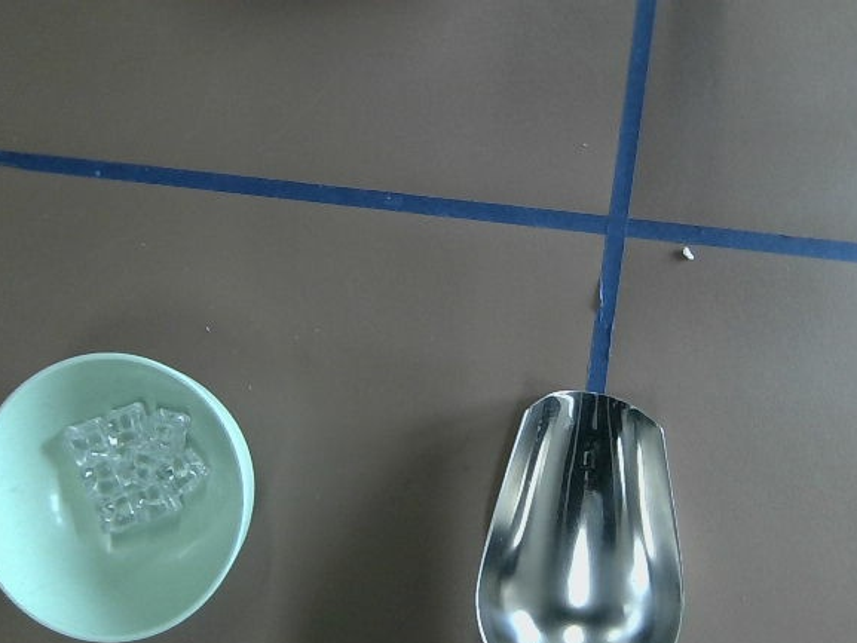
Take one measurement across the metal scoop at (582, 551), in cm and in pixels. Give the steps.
Physical size ~ 9.6 cm
Opposite edges: (484, 551), (679, 551)
Apparent size = 679 - 484 = 195 px
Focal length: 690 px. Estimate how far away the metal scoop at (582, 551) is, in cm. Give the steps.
Depth = focal length * physical size / apparent size = 690 * 9.6 / 195 = 34.0 cm
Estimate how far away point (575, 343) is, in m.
0.364
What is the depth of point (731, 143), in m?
0.361
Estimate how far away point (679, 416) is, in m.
0.361
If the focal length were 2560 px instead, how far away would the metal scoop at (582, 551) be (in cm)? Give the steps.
Depth = focal length * physical size / apparent size = 2560 * 9.6 / 195 = 126.0 cm
